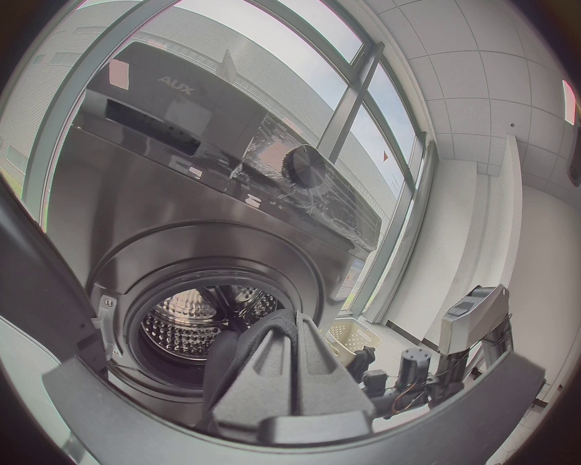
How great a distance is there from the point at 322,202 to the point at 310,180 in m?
0.047

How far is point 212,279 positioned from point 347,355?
2.198 ft

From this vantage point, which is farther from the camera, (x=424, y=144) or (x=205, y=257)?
(x=424, y=144)

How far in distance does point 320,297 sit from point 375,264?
1.791 metres

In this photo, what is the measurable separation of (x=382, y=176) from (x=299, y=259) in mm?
1671

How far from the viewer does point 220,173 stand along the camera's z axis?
15.7cm

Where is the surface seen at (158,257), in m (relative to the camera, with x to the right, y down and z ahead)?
(-0.155, 0.030, 0.150)

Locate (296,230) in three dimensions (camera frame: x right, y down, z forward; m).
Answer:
(0.010, -0.002, 0.234)

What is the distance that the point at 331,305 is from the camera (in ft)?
1.165

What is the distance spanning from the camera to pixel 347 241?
12.02 inches

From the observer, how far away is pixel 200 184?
15.0 cm

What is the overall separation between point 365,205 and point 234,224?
0.279 metres

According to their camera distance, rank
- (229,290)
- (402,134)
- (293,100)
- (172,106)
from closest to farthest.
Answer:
1. (172,106)
2. (229,290)
3. (293,100)
4. (402,134)

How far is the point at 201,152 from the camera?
0.139 meters

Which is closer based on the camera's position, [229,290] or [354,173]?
[229,290]

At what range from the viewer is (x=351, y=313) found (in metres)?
1.827

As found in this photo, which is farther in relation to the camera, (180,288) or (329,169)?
(329,169)

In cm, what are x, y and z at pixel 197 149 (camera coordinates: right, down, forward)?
(-9.5, -8.5, 13.6)

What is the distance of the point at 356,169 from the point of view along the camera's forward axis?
1201mm

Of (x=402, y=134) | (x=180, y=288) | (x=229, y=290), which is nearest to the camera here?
(x=180, y=288)

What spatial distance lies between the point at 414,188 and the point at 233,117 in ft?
8.439

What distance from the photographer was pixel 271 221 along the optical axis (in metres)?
0.208

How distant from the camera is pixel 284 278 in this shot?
0.263m
